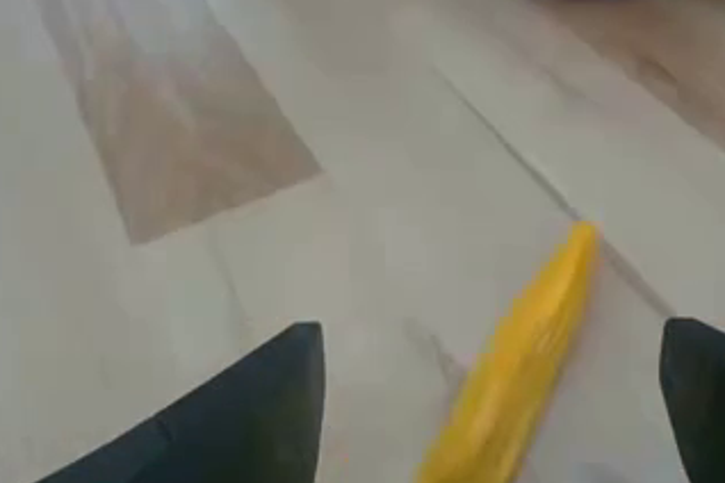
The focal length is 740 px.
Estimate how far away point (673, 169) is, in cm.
17.6
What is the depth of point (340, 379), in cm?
13.8
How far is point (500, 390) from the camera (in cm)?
12.5
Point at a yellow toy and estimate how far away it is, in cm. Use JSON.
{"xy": [475, 456], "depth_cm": 11.8}
